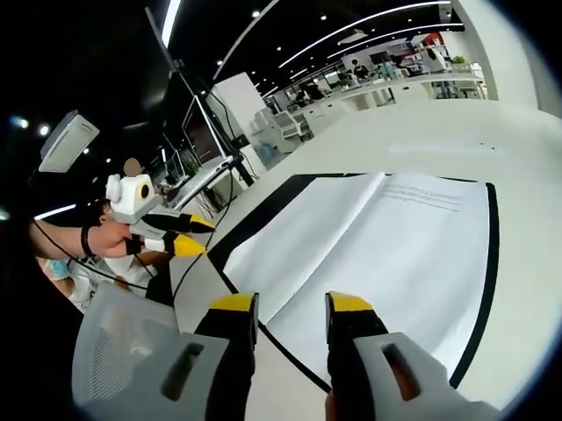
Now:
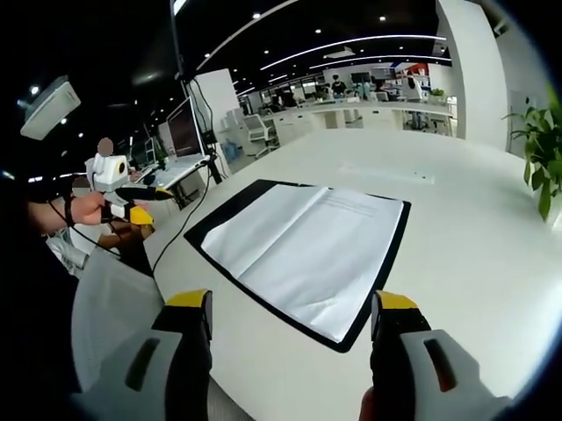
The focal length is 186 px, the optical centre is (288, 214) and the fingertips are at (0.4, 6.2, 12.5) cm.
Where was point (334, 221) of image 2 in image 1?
[407, 221]
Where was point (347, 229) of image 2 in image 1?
[429, 232]
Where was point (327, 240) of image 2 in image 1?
[405, 254]
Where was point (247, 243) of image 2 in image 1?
[285, 262]
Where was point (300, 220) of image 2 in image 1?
[358, 223]
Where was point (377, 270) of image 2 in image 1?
[481, 289]
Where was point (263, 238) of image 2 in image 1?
[309, 253]
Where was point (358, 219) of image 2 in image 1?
[440, 215]
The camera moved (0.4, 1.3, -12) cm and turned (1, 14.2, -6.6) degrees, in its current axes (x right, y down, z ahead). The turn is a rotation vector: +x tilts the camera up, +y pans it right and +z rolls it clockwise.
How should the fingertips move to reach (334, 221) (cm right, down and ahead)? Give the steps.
Same point in image 1: (407, 221)
Lens distortion: too large to triangulate
Estimated depth ≈ 33.9 cm
Right of the camera ≈ 8.6 cm
Down from the camera ≈ 1.3 cm
From the fingertips = (right, down, depth) - fingertips = (8.6, 1.3, 33.9) - (0.4, 6.2, 12.5) = (8.2, -4.9, 21.4) cm
Would closing now pinch that exact spot? no
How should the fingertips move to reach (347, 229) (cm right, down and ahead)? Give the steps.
Same point in image 1: (429, 232)
Lens distortion: too large to triangulate
Estimated depth ≈ 31.4 cm
Right of the camera ≈ 10.4 cm
Down from the camera ≈ 2.6 cm
From the fingertips = (right, down, depth) - fingertips = (10.4, 2.6, 31.4) - (0.4, 6.2, 12.5) = (10.0, -3.6, 18.9) cm
Would closing now pinch that exact spot? no
